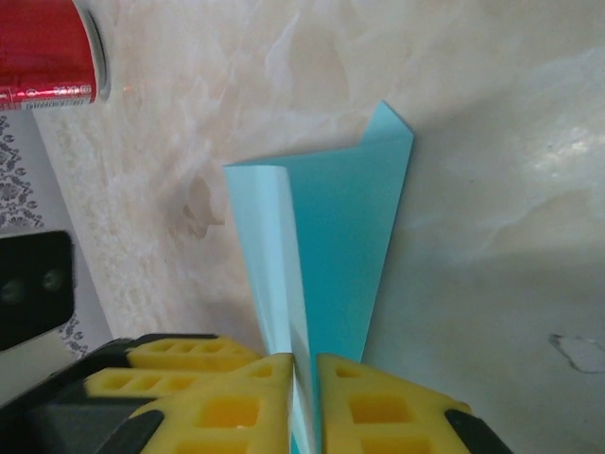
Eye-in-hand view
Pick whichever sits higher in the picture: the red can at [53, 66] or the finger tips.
the red can at [53, 66]
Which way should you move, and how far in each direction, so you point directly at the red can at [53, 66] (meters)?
left 0.145 m, then up 0.065 m
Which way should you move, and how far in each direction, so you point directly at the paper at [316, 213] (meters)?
right 0.003 m, then up 0.033 m
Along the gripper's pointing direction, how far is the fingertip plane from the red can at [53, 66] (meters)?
0.166 m
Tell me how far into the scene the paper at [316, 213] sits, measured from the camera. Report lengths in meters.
0.099 m
